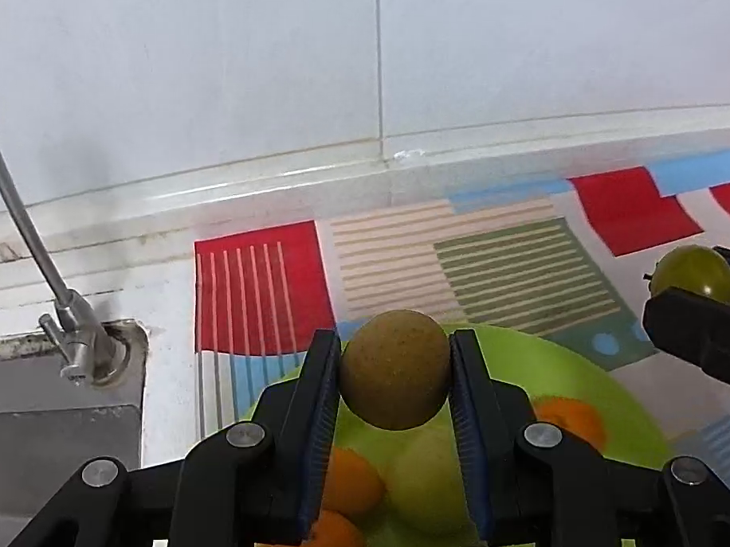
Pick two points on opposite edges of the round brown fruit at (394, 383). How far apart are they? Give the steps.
Actual size ≈ 2.8 cm
Edges: (394, 310), (394, 431)
Size in pixels = 431 - 310 = 121 px
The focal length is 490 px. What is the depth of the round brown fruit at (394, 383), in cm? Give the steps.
Depth = focal length × actual size / size in pixels = 490 × 2.8 / 121 = 11.3 cm
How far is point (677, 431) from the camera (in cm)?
21.9
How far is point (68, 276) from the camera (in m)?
0.314
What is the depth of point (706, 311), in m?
0.104
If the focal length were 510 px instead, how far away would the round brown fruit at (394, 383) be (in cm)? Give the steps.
Depth = focal length × actual size / size in pixels = 510 × 2.8 / 121 = 11.8 cm
